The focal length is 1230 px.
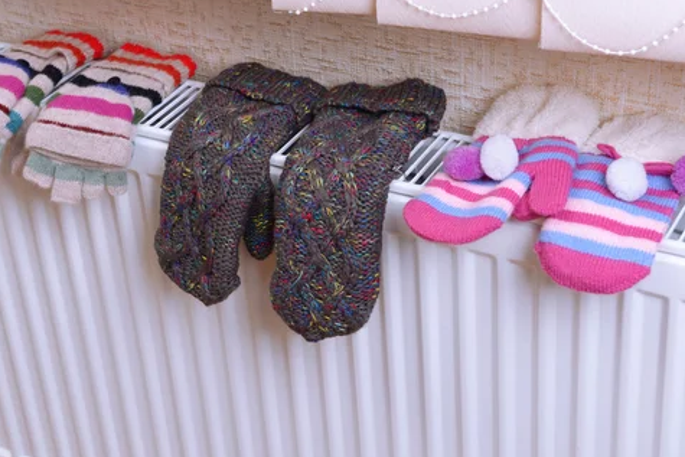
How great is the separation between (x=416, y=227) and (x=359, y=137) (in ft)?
0.40

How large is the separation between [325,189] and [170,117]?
0.24 m

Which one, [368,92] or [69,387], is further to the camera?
[69,387]

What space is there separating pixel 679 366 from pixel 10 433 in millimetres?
866

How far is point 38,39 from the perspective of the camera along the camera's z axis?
128 cm

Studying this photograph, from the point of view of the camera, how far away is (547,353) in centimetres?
105

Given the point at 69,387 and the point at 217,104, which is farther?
the point at 69,387

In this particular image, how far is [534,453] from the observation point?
3.69 ft

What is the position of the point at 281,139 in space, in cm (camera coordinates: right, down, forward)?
(-5, -8, 109)

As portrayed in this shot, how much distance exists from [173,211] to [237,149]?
0.09 meters

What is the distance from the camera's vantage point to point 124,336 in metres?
1.31

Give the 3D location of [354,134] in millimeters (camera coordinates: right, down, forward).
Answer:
(10, -81, 1053)

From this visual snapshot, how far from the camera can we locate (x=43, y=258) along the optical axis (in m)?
1.30

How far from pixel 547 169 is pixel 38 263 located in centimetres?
61

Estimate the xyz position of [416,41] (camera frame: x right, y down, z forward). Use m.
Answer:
(0.07, -0.17, 1.12)

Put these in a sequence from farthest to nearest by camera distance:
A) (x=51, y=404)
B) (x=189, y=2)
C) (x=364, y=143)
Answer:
(x=51, y=404), (x=189, y=2), (x=364, y=143)

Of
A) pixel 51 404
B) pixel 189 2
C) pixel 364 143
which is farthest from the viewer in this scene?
pixel 51 404

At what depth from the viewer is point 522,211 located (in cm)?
97

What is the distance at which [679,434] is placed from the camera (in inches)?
40.5

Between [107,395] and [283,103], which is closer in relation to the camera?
[283,103]

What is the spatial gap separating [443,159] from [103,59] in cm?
40

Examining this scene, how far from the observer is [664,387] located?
3.30ft

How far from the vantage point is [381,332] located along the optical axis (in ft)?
3.72
